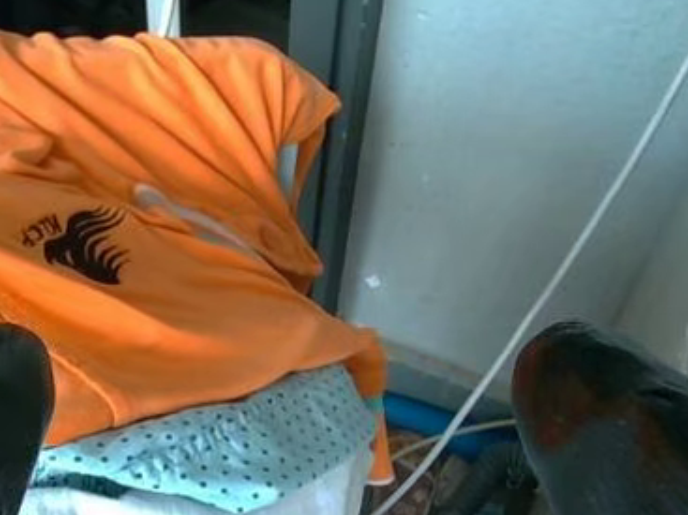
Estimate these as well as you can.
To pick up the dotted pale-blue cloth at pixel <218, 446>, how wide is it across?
3.1 cm.
